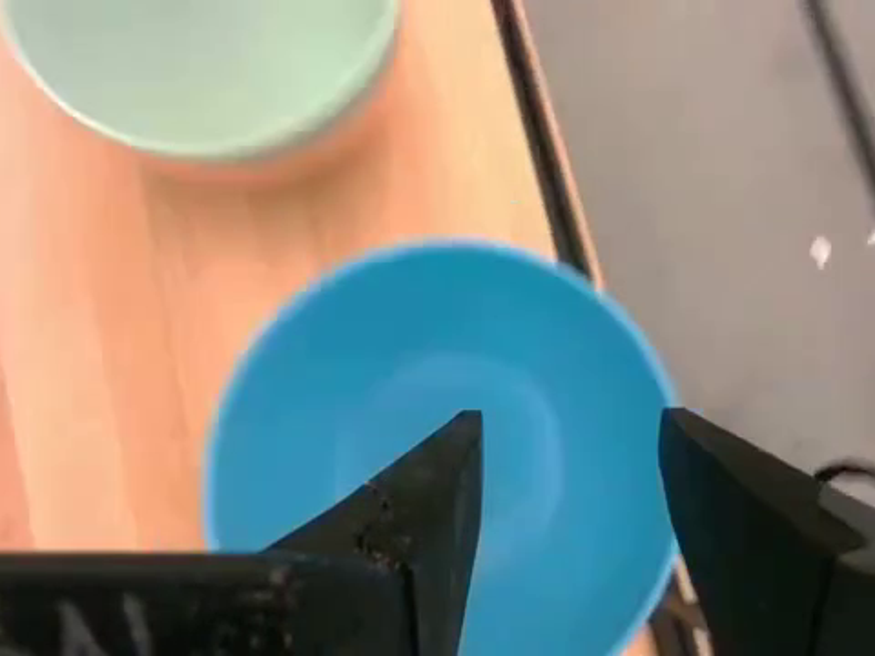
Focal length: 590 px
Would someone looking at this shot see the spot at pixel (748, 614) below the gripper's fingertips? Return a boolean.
True
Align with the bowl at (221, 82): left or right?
Left
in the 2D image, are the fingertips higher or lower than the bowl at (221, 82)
Lower
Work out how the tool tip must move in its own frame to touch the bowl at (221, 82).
5.5in left, 2.7in up and 7.2in forward
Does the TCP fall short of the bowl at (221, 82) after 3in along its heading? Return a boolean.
True
